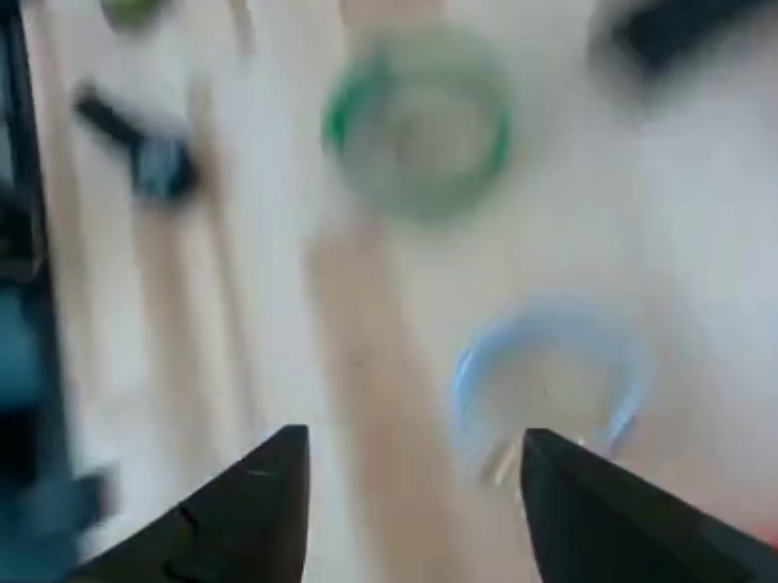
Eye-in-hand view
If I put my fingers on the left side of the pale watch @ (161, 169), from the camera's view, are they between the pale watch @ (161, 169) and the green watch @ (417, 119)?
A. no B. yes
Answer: A. no
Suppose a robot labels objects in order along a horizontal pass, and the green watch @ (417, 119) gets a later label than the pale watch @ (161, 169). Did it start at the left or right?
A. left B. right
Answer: A. left
